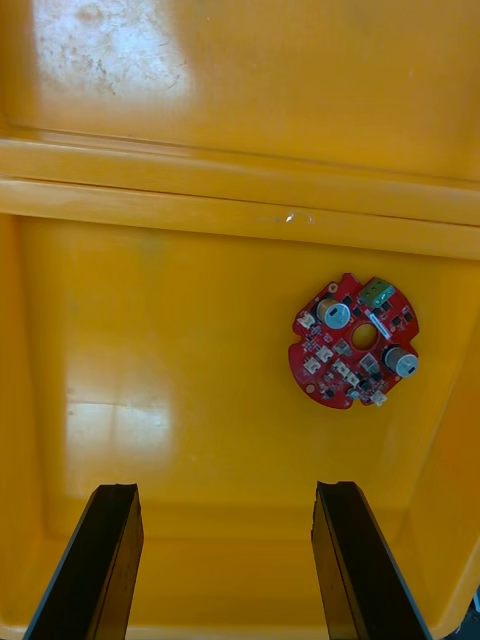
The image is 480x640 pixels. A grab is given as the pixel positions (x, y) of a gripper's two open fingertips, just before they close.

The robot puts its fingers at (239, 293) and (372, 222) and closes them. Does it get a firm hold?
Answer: No

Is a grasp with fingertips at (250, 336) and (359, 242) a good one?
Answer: No

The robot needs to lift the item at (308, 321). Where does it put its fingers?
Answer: [[304, 400], [414, 326]]

